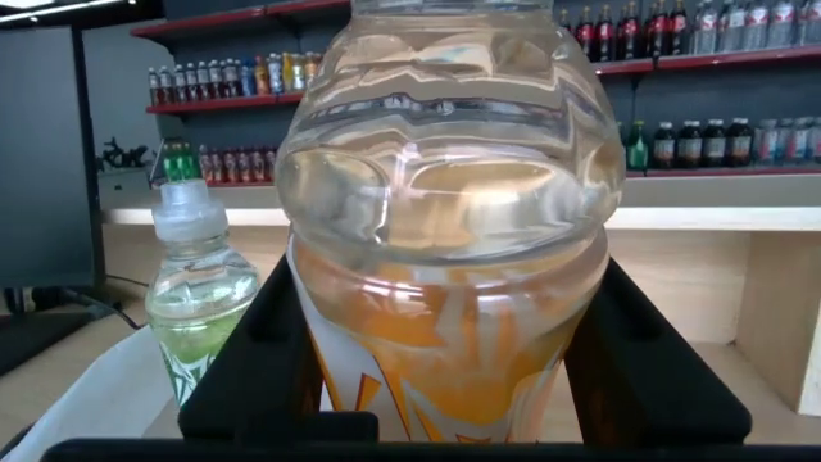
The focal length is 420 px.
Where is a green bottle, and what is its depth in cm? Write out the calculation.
Position in the image: (193, 302)
Edges: (145, 301), (251, 264)
Apparent size = sqrt((251 - 145)^2 + (301 - 264)^2) = 112 px
Actual size ≈ 6.5 cm
Depth = focal length * actual size / apparent size = 420 * 6.5 / 112 = 24.4 cm
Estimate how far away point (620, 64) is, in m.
1.55
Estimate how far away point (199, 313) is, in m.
0.24
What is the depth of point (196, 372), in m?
0.25
